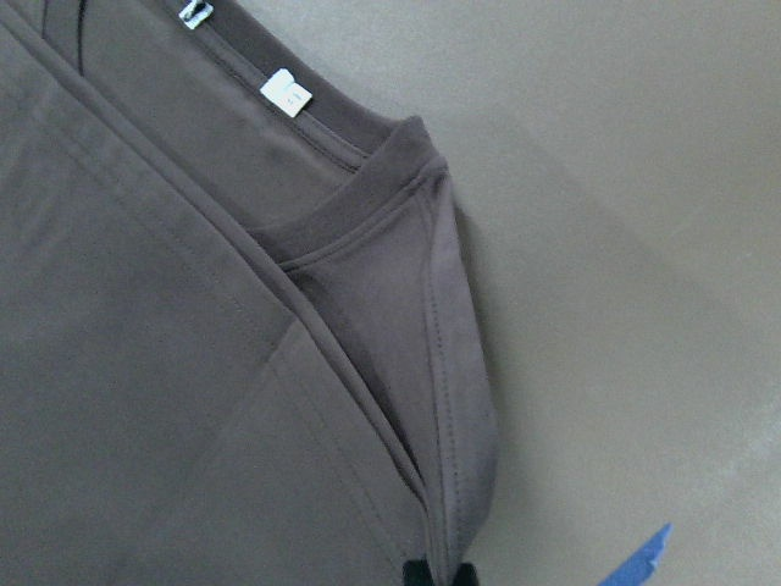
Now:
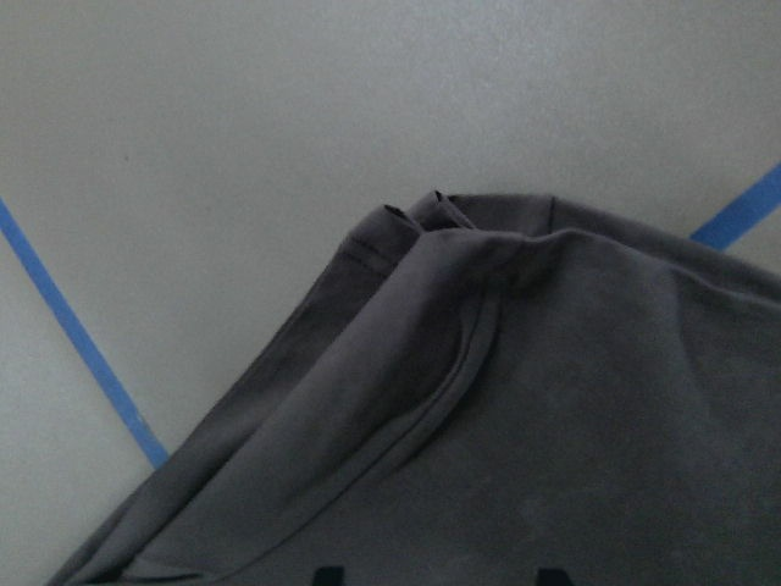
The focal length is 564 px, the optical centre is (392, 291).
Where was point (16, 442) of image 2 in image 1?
out of view
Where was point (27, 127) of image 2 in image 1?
out of view
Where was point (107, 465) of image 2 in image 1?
out of view
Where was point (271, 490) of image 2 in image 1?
out of view
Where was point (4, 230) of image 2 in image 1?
out of view
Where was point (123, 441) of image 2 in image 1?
out of view
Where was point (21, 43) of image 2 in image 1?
out of view
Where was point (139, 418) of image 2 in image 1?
out of view
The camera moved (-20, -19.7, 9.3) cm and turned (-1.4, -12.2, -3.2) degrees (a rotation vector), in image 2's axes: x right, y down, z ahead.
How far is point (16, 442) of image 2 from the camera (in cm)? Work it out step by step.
In image 1: out of view, so can't triangulate
Depth ≈ 27.7 cm
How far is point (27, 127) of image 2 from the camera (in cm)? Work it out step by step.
In image 1: out of view, so can't triangulate
Depth ≈ 28.0 cm
